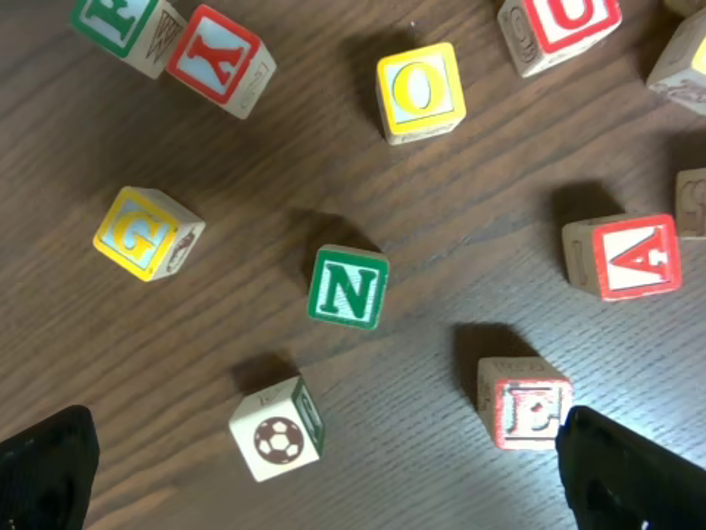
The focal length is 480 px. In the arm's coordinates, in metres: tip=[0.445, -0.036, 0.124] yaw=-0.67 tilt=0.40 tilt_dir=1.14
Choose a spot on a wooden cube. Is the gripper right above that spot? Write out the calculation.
Wooden cube: at (621, 248)
Spot straight below the gripper: (344, 331)
Offset right in the image ≈ 0.106 m
Offset up in the image ≈ 0.035 m
Image right, in the arm's axes = (cos(yaw), sin(yaw)) = (cos(-0.67), sin(-0.67)) = (0.784, -0.621)
Image up, in the arm's axes = (-sin(yaw), cos(yaw)) = (0.621, 0.784)
Move = offset right × image right + offset up × image up = 0.106 × (0.784, -0.621) + 0.035 × (0.621, 0.784) = (0.105, -0.038) m
Target = tip + move = (0.445, -0.036) + (0.105, -0.038) = (0.550, -0.074) m
Distance to move = √(0.105² + (-0.038)²) = 0.112 m
Lined up (within 0.02 m)? 0.112 ≥ 0.02, so no
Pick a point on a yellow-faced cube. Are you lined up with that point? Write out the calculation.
Yellow-faced cube: at (422, 103)
Spot straight below the gripper: (344, 331)
Offset right in the image ≈ 0.029 m
Offset up in the image ≈ 0.089 m
Image right, in the arm's axes = (cos(yaw), sin(yaw)) = (cos(-0.67), sin(-0.67)) = (0.784, -0.621)
Image up, in the arm's axes = (-sin(yaw), cos(yaw)) = (0.621, 0.784)
Move = offset right × image right + offset up × image up = 0.029 × (0.784, -0.621) + 0.089 × (0.621, 0.784) = (0.078, 0.052) m
Target = tip + move = (0.445, -0.036) + (0.078, 0.052) = (0.523, 0.016) m
Distance to move = √(0.078² + 0.052²) = 0.094 m
Lined up (within 0.02 m)? 0.094 ≥ 0.02, so no
